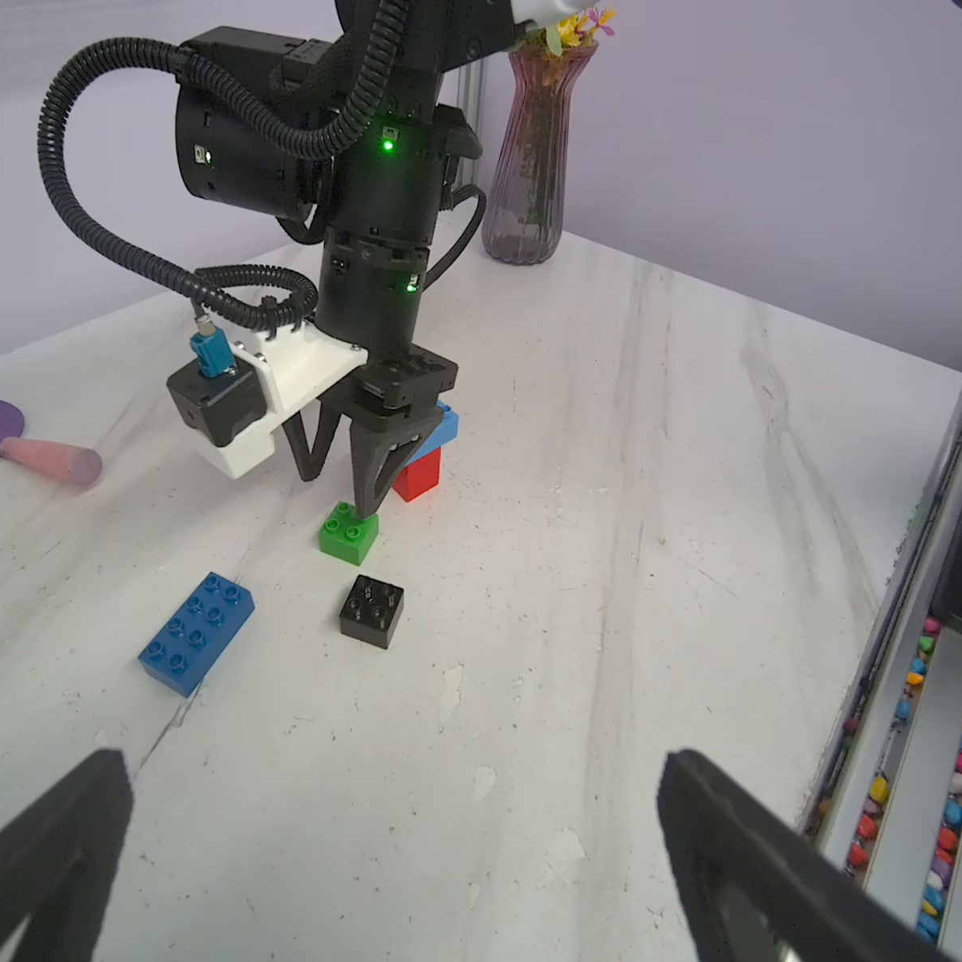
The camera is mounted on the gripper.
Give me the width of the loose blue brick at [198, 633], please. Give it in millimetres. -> 37 millimetres.
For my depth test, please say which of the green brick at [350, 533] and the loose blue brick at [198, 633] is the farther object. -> The green brick.
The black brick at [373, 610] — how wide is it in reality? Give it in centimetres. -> 3.7 centimetres.
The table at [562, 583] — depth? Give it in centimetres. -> 37.4 centimetres.
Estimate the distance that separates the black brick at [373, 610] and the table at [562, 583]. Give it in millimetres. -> 134 millimetres.
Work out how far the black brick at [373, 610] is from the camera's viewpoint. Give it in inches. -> 13.3 inches.
